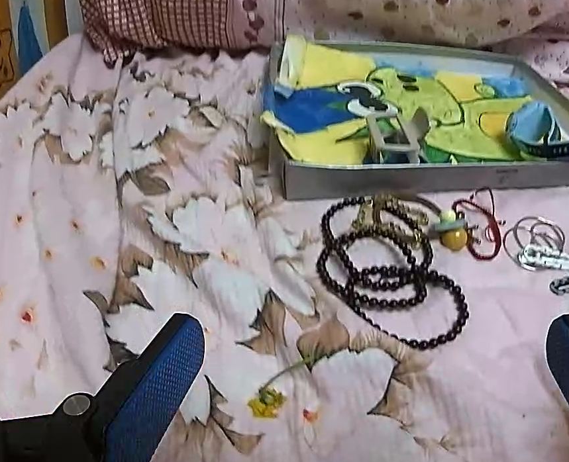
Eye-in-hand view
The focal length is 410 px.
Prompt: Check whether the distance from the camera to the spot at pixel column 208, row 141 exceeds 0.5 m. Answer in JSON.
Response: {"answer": false}

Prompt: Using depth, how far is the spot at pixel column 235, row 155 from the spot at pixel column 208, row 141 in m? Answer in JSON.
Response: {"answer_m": 0.037}

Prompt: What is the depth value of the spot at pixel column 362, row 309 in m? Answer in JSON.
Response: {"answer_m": 0.228}

